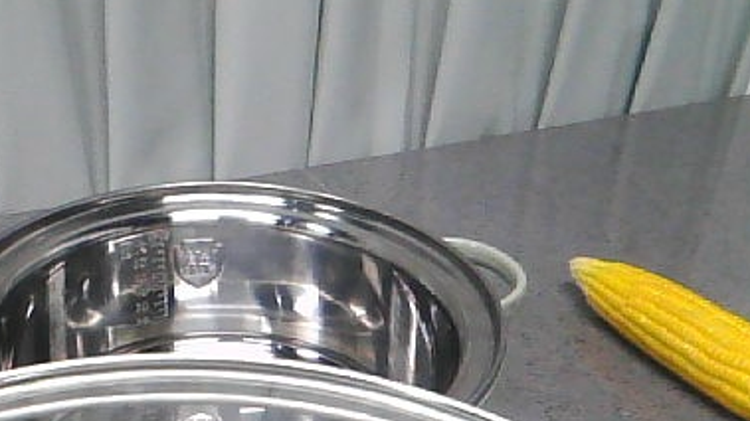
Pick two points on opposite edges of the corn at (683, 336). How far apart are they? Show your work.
Actual span ~ 5.0 cm
Edge pixels: (665, 366), (707, 299)
Apparent span = sqrt((707 - 665)**2 + (366 - 299)**2) = 79 px
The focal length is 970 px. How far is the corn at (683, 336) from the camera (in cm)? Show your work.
Depth = focal length * actual span / apparent span = 970 * 5.0 / 79 = 61.4 cm
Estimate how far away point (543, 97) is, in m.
0.974
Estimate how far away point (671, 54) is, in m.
1.019
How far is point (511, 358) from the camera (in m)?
0.630
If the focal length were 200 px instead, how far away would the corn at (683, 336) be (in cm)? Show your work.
Depth = focal length * actual span / apparent span = 200 * 5.0 / 79 = 12.7 cm
